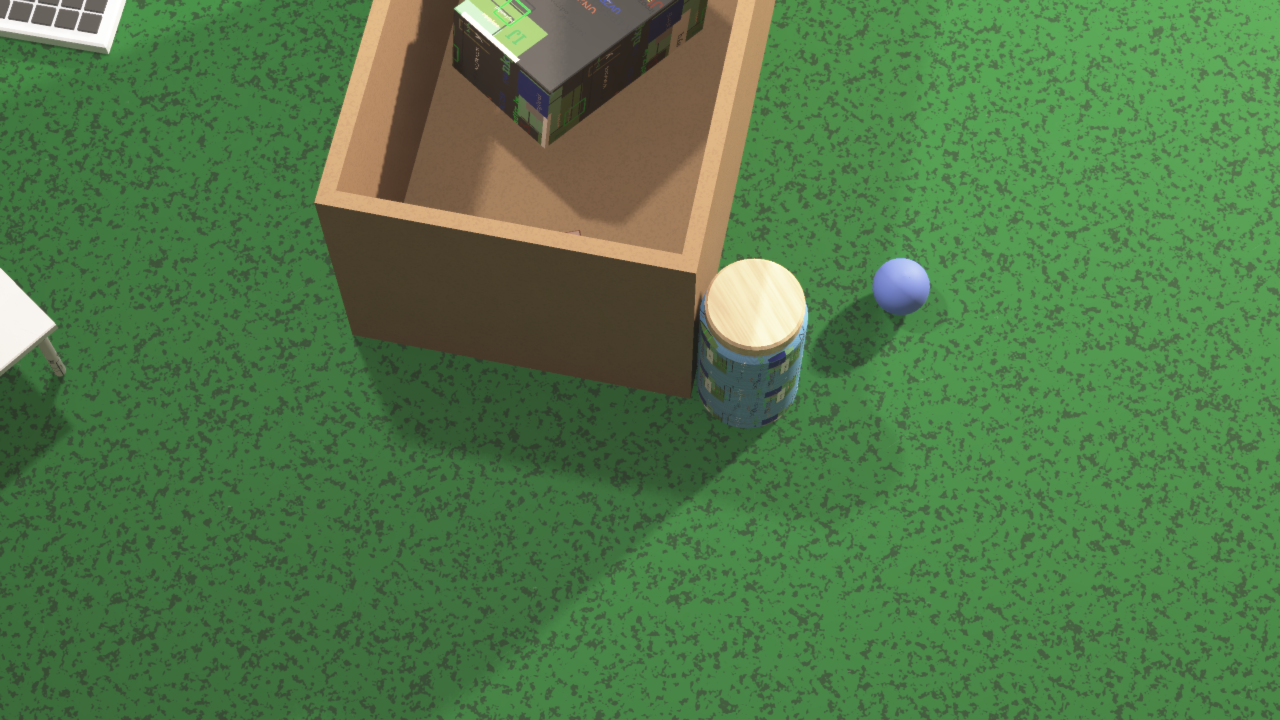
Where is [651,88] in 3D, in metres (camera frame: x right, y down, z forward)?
(0.009, -0.214, 1.844)

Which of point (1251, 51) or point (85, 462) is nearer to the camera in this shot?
point (85, 462)

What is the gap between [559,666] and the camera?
166.4 centimetres

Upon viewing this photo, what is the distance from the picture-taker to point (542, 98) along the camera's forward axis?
5.531ft

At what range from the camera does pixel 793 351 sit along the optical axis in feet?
5.332

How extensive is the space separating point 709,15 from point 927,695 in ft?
1.888

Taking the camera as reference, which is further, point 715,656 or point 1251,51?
point 1251,51

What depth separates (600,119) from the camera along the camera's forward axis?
1833mm

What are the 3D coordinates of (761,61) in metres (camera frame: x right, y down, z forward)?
(0.096, -0.235, 1.844)

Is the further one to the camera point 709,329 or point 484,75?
point 484,75

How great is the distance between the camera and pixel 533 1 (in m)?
1.711

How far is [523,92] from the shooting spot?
67.01 inches

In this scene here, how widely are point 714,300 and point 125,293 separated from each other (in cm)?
47.3

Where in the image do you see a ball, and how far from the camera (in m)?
(901,286), 1.735 m

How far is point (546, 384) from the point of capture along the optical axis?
1749 mm

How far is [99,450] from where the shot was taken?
172.9 cm

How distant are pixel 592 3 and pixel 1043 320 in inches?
16.33

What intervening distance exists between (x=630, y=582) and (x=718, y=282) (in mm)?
233
